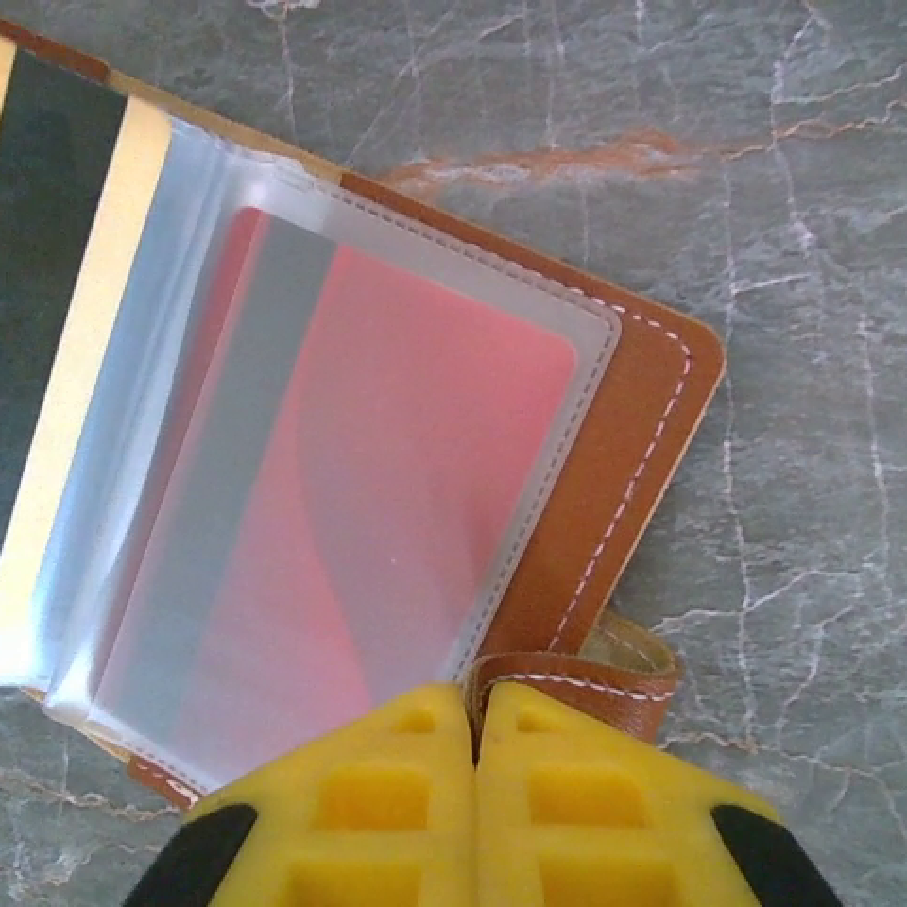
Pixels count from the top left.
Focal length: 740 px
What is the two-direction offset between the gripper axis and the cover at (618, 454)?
right by 1.7 centimetres, up by 3.0 centimetres
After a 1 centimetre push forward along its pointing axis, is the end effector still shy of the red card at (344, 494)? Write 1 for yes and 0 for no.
1
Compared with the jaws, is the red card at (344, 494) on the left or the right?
left
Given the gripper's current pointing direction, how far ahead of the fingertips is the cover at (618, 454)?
1.6 centimetres
